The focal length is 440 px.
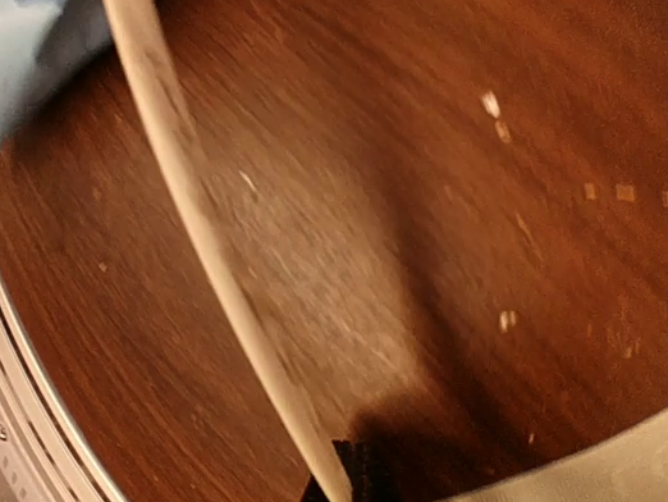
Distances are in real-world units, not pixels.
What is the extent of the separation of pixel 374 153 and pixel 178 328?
75 mm

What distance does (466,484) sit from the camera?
89 millimetres

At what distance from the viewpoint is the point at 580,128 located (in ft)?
0.24

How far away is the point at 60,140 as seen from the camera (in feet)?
0.47

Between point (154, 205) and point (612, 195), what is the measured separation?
0.390ft

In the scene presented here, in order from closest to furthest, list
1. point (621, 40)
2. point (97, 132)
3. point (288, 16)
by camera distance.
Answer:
point (621, 40)
point (288, 16)
point (97, 132)

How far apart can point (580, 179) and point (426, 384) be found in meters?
0.05

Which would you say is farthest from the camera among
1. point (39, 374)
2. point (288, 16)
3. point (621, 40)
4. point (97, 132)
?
point (39, 374)

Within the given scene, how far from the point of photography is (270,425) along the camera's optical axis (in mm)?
110

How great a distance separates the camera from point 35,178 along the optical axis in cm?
15.4

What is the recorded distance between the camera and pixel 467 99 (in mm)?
83

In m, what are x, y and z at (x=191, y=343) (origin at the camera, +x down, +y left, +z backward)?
(0.027, 0.041, -0.119)

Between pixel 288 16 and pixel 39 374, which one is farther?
pixel 39 374

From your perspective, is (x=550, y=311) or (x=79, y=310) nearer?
(x=550, y=311)

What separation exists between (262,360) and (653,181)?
0.08 meters

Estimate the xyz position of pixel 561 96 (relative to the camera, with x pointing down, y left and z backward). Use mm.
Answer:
(-31, -46, -75)

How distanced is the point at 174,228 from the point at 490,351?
0.09 meters

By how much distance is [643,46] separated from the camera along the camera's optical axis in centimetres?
6.6

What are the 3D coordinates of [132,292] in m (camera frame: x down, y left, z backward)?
(0.014, 0.064, -0.128)

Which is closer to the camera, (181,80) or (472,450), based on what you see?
(472,450)

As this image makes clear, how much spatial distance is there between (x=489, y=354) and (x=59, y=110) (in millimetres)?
173

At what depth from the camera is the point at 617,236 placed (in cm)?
7.3

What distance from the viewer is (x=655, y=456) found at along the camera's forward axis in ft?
0.23
